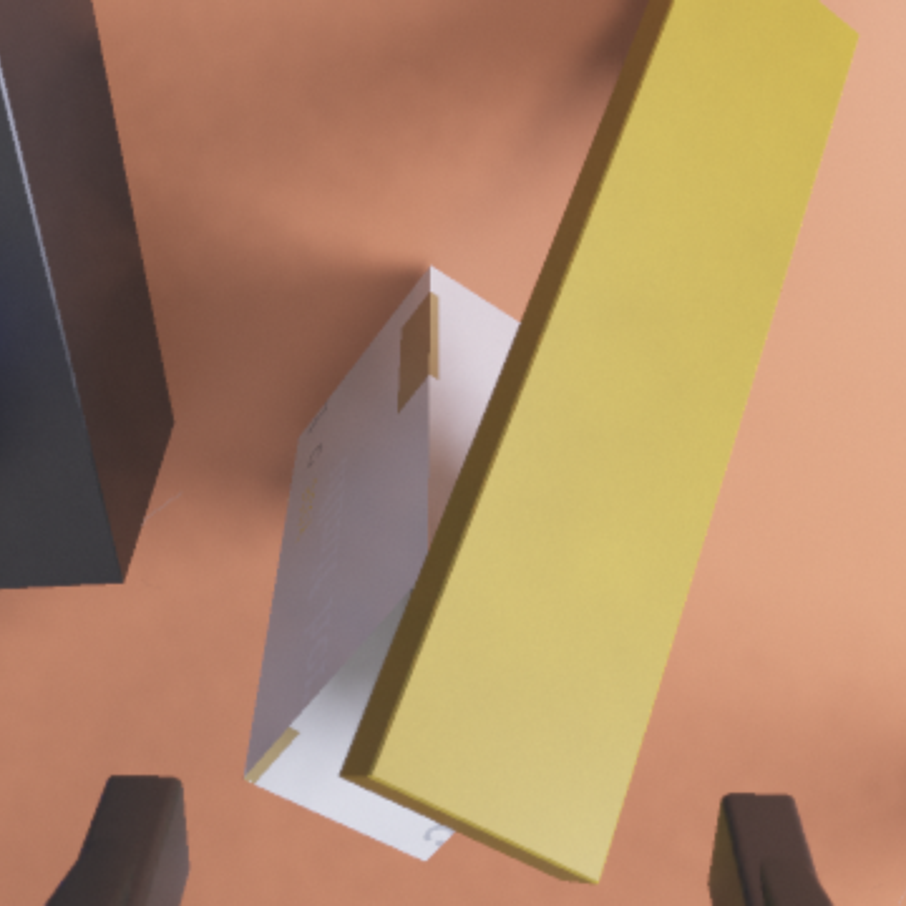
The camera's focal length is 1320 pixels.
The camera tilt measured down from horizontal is 57°.
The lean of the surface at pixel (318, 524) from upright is 0°.
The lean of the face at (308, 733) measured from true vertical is 89°.
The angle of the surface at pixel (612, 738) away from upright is 38°.
